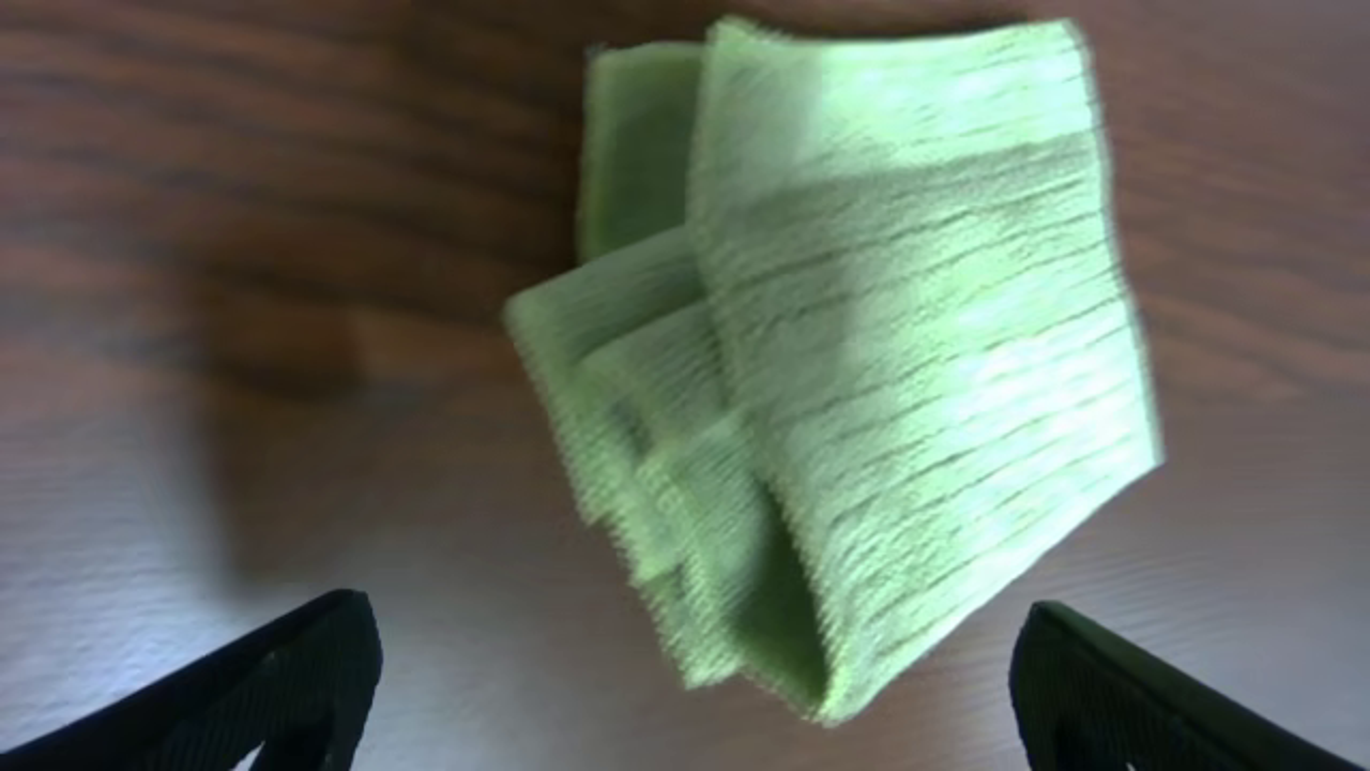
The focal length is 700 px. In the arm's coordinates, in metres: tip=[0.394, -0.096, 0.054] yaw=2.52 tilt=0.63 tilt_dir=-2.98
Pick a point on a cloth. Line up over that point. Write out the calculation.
Cloth: at (835, 356)
Spot straight below the gripper: (551, 531)
Error right in the image ≈ 0.042 m
Error up in the image ≈ 0.039 m
Image right, in the arm's axes = (cos(yaw), sin(yaw)) = (cos(2.52), sin(2.52)) = (-0.813, 0.582)
Image up, in the arm's axes = (-sin(yaw), cos(yaw)) = (-0.582, -0.813)
Move = error right × image right + error up × image up = 0.042 × (-0.813, 0.582) + 0.039 × (-0.582, -0.813) = (-0.057, -0.007) m
Goal = tip + move = (0.394, -0.096) + (-0.057, -0.007) = (0.337, -0.103) m
Distance to move = √((-0.057)² + (-0.007)²) = 0.057 m
Already lined up (within 0.02 m)? 0.057 ≥ 0.02, so no
